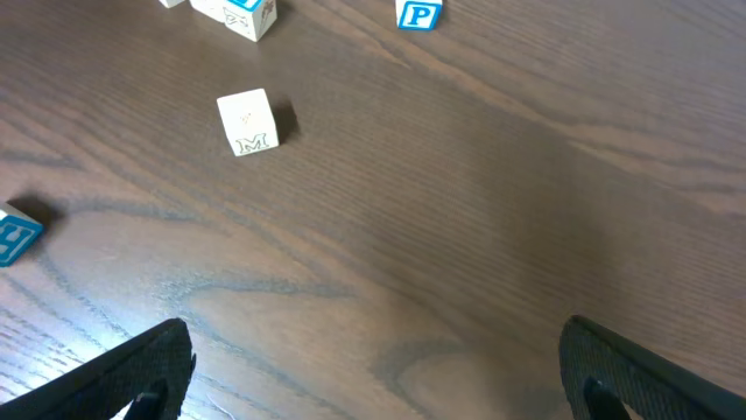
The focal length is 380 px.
1. please estimate depth for the block at (245, 109)
239 millimetres
2. Along the line the hand is pointing, how far ahead of the fingertips does the cube at (241, 18) lie?
230 millimetres
3. Sideways, where's the cube at (241, 18) compared to the fingertips?
93 millimetres to the left
